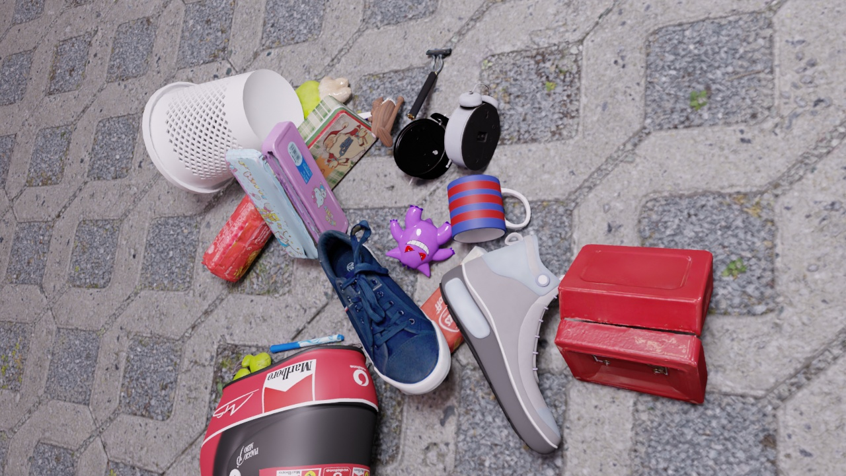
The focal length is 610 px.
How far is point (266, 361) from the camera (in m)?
0.968
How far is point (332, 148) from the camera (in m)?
0.950
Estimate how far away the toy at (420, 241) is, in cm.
88.8
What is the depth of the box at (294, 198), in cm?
92.0
